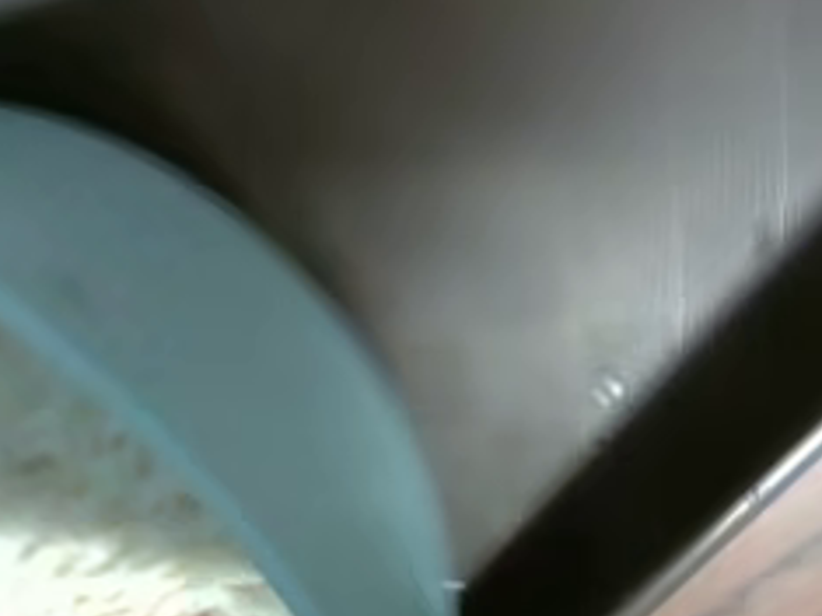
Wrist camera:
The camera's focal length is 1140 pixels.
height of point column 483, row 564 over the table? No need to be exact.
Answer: 0 millimeters
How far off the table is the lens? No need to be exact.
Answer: 127 millimeters
